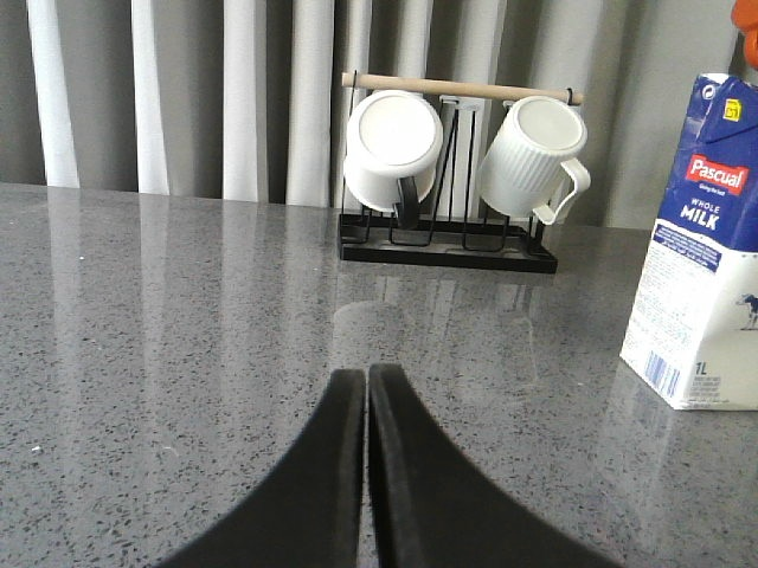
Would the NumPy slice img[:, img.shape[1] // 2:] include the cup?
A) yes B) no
A
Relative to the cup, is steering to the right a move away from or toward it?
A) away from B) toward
B
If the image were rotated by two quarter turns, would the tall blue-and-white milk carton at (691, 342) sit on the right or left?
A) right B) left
B
